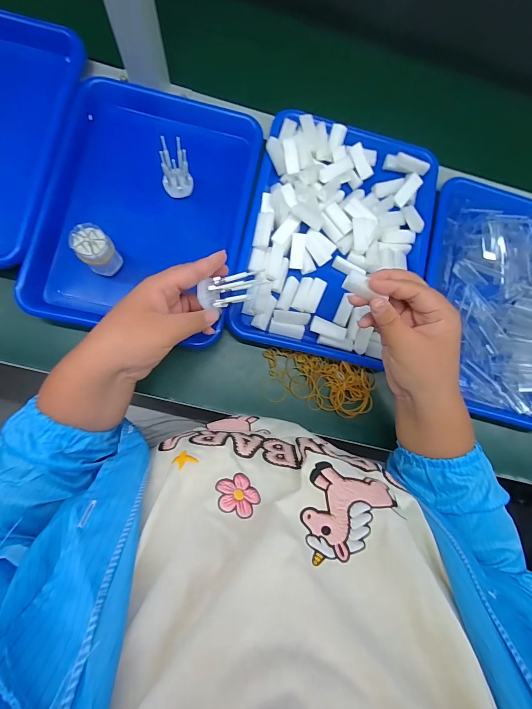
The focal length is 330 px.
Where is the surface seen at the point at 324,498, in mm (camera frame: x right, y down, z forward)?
(46, 114, 260)

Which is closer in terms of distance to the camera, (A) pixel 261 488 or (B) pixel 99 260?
(A) pixel 261 488

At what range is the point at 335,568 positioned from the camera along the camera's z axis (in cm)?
22.2

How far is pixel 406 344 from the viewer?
324 mm

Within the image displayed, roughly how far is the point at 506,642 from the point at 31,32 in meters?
0.771

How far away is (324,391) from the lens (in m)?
0.445

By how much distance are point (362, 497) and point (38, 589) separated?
207 mm

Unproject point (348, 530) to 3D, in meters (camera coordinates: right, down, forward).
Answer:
(0.060, 0.127, 0.238)

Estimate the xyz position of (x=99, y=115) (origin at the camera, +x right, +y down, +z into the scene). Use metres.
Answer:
(-0.226, -0.325, 0.448)

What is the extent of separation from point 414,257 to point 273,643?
45.7 centimetres

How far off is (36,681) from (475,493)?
0.368 m

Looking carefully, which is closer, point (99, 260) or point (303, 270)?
point (99, 260)

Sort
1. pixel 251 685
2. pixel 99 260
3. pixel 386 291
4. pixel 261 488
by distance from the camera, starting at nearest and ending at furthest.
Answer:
pixel 251 685 < pixel 261 488 < pixel 386 291 < pixel 99 260

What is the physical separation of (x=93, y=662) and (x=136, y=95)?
0.582 m

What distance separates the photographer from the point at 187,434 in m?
0.323

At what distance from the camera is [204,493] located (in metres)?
0.251

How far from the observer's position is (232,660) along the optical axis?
163mm

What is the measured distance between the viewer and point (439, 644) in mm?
176

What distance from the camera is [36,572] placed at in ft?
0.588

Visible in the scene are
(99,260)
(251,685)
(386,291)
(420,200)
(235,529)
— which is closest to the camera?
(251,685)

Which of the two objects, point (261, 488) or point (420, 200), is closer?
point (261, 488)

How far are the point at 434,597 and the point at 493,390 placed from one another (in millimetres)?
350

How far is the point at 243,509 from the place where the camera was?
253mm
